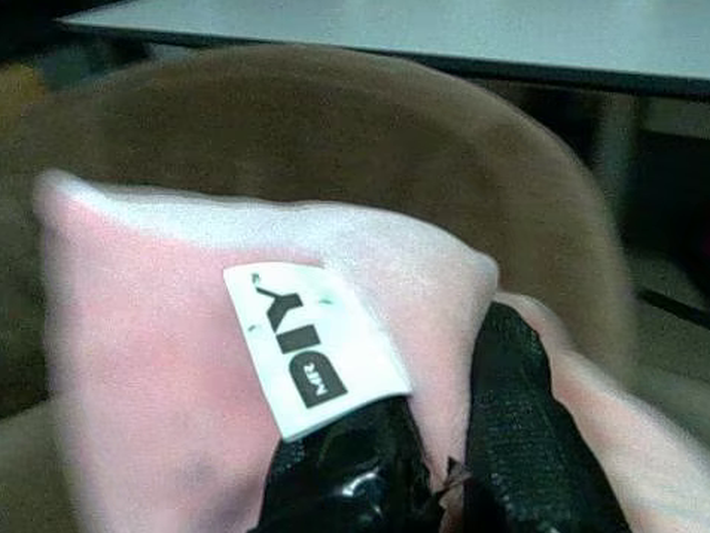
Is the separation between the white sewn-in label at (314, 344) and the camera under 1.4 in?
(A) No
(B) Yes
A

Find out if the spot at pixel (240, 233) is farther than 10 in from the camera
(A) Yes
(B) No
B

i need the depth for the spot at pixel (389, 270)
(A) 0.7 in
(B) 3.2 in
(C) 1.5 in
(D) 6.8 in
B

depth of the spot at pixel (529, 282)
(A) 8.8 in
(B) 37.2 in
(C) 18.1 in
C

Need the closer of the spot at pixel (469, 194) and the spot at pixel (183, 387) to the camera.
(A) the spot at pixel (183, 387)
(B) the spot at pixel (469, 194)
A

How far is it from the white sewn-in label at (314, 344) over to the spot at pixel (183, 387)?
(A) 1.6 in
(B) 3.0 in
A

